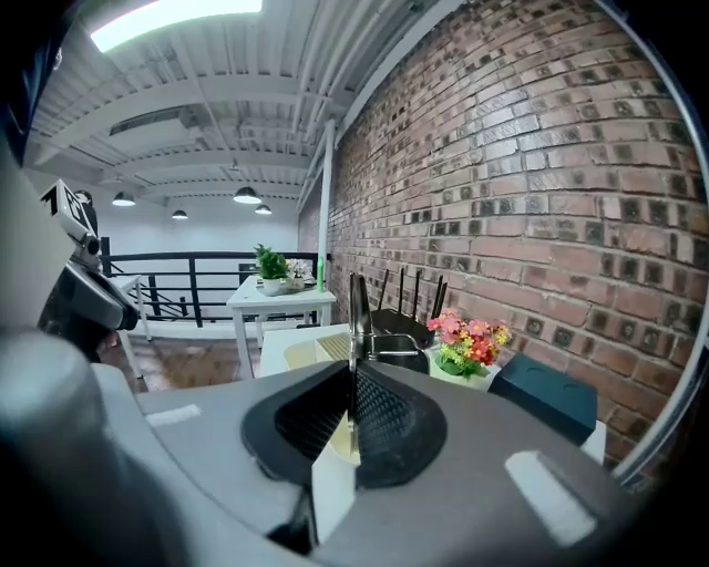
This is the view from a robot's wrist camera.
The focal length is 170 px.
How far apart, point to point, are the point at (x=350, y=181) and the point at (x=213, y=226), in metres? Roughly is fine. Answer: Looks like 4.33 metres.
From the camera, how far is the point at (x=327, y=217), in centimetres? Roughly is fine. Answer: About 157 centimetres from the camera.
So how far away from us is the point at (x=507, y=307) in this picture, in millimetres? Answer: Its depth is about 354 millimetres.
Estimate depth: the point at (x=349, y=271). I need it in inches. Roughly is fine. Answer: About 54 inches.
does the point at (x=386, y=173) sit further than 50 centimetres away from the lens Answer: yes
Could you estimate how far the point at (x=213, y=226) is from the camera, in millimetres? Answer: Looks like 3532 millimetres.
